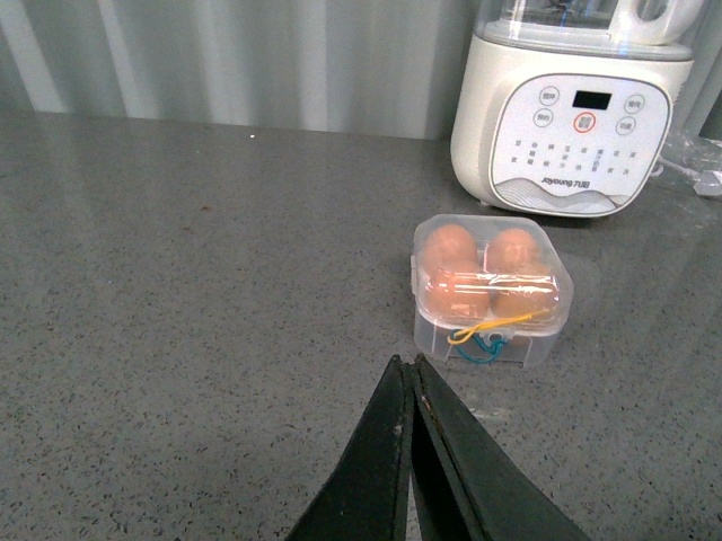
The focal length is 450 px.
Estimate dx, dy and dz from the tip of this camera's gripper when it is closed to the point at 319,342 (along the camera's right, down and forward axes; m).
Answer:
(-0.037, 0.023, 0.211)

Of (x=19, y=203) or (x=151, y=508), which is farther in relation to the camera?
(x=19, y=203)

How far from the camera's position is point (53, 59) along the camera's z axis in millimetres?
681

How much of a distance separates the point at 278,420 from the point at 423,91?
564 millimetres

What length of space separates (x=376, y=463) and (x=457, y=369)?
242 millimetres

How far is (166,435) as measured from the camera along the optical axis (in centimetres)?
24.5

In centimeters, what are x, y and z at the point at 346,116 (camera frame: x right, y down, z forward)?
(-2.1, -25.1, 69.9)

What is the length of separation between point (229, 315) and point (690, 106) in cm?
69.4

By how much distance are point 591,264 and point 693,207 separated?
0.235 m

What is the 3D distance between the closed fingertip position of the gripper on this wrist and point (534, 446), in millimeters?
190

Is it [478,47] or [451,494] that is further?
[478,47]

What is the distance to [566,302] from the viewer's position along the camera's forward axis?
27.6 cm

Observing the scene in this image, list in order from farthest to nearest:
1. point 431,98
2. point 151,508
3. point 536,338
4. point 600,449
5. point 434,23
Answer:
point 431,98, point 434,23, point 536,338, point 600,449, point 151,508

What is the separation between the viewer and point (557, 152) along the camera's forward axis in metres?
0.420

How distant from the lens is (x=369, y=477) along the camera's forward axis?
6.4 cm

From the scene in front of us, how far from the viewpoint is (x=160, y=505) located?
0.215 m

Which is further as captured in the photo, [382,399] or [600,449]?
[600,449]

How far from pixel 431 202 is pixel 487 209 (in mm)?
62

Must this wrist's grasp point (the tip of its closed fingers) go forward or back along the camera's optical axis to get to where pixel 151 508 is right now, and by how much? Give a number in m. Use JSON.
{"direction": "forward", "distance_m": 0.111}

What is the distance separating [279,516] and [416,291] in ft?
0.518

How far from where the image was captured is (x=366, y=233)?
0.443 meters

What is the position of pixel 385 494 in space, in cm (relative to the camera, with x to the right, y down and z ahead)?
(0.3, 3.0, 6.1)

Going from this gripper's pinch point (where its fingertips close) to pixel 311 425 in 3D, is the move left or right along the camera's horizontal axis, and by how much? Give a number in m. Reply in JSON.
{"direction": "left", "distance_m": 0.036}

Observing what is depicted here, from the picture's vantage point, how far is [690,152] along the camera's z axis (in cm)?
58.3

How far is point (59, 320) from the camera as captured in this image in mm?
318

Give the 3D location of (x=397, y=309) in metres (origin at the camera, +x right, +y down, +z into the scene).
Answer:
(0.029, 0.024, 0.347)

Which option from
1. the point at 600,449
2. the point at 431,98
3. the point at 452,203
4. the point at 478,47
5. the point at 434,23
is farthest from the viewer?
the point at 431,98
